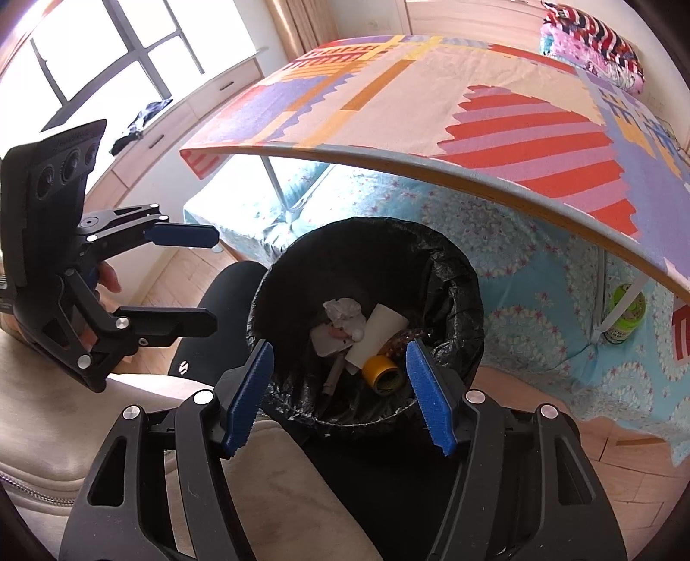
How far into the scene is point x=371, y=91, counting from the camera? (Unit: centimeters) Approximately 25.7 cm
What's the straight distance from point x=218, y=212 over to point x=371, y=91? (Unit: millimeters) Approximately 572 mm
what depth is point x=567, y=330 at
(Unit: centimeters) Approximately 30.9 cm
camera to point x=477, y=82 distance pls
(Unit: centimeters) Approximately 22.5 cm
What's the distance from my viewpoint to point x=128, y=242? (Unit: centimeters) Approximately 13.8 cm
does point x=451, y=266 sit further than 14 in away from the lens No
